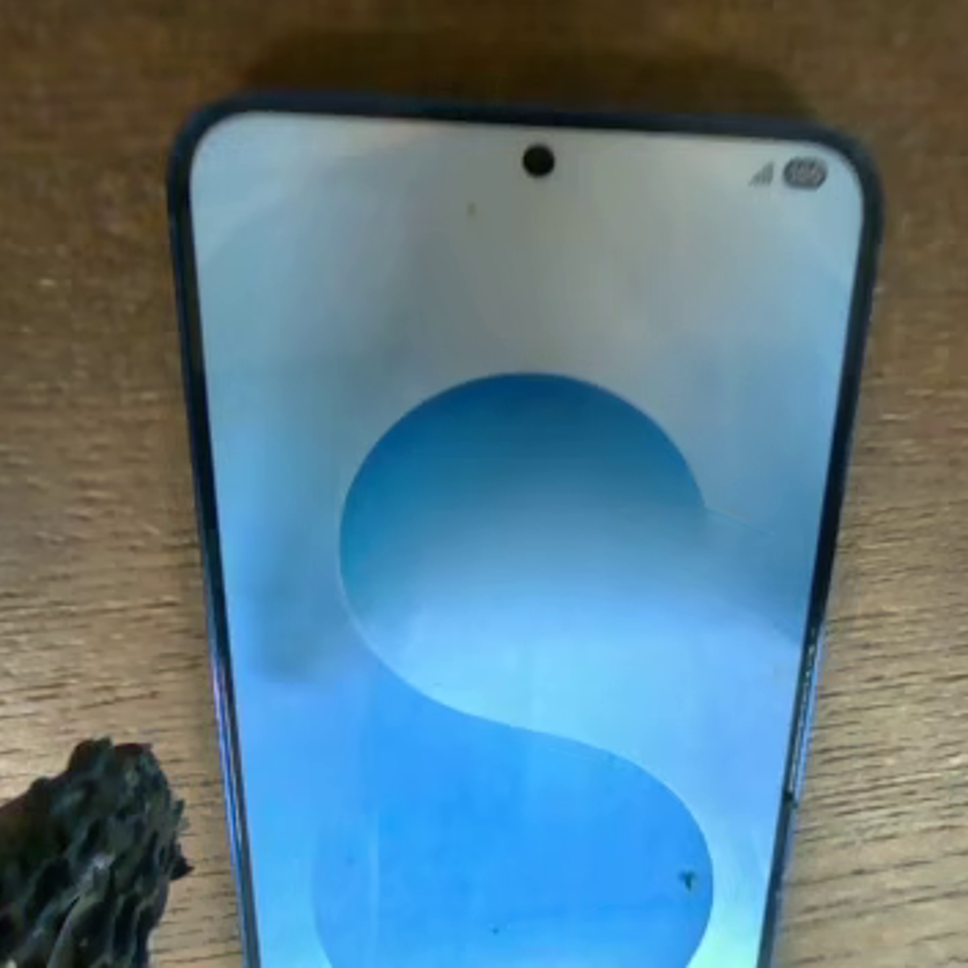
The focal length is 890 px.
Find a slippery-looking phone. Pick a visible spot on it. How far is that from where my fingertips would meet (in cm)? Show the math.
Where the fingertips would meet: at (593, 791), depth ≈ 9.5 cm
Slippery-looking phone: at (527, 305), depth ≈ 10.3 cm
Ahead = object depth - fingertip depth = 10.3 - 9.5 = 0.8 cm
Right of the fingertips ≈ -0.8 cm
Down from the fingertips ≈ -5.3 cm
Total distance = sqrt(ahead^2 + right^2 + down^2) = sqrt(0.8^2 + (-0.8)^2 + (-5.3)^2) = 5.4 cm
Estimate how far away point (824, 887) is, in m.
0.144
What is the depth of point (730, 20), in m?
0.103
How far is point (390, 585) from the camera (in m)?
0.112
